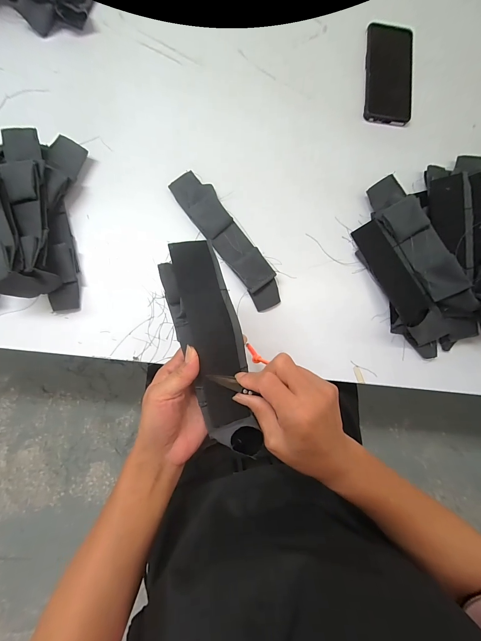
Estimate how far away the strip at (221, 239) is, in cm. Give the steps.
Edge pixels: (181, 176), (277, 305)
True size ≈ 23.3 cm
Size in pixels = √((277 − 181)² + (305 − 176)²) = 161 px
Focal length ≈ 280 px
Depth = focal length × true size / size in pixels = 280 × 23.3 / 161 = 40.5 cm
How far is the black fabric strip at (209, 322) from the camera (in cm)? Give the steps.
Edge pixels: (177, 242), (240, 420)
True size ≈ 17.6 cm
Size in pixels = √((240 − 177)² + (420 − 242)²) = 189 px
Depth = focal length × true size / size in pixels = 280 × 17.6 / 189 = 26.1 cm
